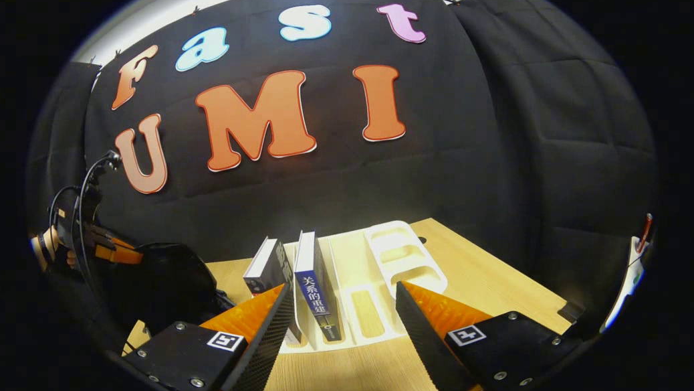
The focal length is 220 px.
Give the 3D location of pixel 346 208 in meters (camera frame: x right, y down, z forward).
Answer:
(-0.001, 0.050, 0.714)

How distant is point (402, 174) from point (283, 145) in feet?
1.33

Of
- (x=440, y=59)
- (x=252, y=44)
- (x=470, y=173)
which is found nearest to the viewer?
(x=252, y=44)

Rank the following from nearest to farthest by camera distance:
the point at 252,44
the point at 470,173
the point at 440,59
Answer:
the point at 252,44 < the point at 440,59 < the point at 470,173

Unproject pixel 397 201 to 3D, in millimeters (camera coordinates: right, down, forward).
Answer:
(182, 26, 748)

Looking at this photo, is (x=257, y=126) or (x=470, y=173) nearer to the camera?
(x=257, y=126)

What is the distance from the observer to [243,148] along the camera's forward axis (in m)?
0.57

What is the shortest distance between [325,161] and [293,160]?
0.10 m

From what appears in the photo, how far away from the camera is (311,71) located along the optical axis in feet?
1.74

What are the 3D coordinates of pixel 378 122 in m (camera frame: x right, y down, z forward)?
(0.100, -0.258, 0.629)

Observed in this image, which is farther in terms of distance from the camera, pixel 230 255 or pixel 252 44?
pixel 230 255

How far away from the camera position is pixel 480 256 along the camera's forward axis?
0.52 m

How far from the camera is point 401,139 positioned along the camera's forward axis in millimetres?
664

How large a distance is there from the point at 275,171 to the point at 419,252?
1.566 feet

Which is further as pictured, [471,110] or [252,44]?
[471,110]

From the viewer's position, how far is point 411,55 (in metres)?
0.56

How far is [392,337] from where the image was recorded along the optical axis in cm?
32.4

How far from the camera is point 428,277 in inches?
12.46

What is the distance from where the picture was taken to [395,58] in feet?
1.84

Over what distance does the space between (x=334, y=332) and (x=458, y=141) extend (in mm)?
790

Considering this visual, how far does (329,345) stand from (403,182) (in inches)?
23.80

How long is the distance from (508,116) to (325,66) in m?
0.81

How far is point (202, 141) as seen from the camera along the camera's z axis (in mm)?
528
